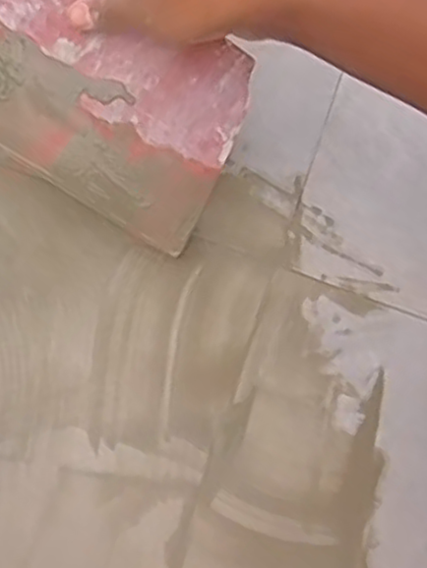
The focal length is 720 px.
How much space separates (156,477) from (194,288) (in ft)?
0.462

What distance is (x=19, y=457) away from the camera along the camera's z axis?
47.2 cm

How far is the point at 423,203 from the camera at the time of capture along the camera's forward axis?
23.55 inches

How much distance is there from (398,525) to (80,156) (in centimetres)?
33.0

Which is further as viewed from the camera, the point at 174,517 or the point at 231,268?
the point at 231,268

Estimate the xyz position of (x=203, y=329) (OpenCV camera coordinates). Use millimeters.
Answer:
(-8, 33, 527)

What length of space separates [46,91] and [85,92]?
2.6 centimetres

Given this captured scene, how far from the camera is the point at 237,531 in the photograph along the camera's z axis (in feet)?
1.559

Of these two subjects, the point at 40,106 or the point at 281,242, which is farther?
the point at 281,242

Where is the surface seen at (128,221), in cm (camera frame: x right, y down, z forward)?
(-6.2, -4.5, 51.3)

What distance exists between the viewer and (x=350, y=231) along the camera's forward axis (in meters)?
0.581

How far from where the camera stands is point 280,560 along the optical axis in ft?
1.552

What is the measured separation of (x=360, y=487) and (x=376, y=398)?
0.065 metres

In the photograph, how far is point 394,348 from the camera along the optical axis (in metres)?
0.547

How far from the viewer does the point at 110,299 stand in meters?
0.525

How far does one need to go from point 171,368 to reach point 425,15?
0.274 metres

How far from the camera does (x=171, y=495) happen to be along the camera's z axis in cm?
47.8

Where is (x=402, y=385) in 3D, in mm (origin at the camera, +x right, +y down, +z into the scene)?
(135, 73, 537)

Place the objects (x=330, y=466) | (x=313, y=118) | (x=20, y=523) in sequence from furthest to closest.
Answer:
(x=313, y=118) > (x=330, y=466) > (x=20, y=523)

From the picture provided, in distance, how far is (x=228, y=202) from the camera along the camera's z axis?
1.892 ft

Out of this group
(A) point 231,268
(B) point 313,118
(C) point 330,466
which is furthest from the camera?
(B) point 313,118

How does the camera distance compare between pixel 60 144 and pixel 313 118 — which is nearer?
pixel 60 144
